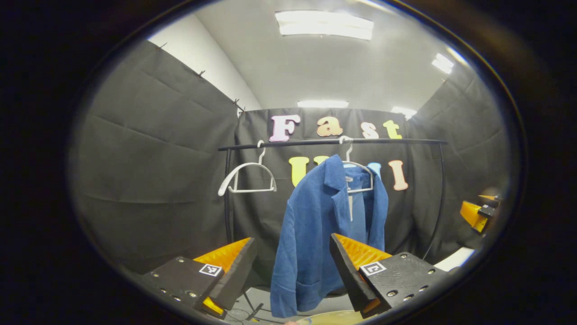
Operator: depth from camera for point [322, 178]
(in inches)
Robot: 13.5 inches
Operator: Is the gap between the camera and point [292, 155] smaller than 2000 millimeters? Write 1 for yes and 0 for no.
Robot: 1
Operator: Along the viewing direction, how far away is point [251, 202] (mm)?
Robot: 1057 millimeters
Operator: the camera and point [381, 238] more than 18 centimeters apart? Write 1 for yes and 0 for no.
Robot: 1
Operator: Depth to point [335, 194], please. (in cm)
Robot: 33.1 centimeters
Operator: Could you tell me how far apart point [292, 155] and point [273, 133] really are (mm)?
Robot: 306 millimeters
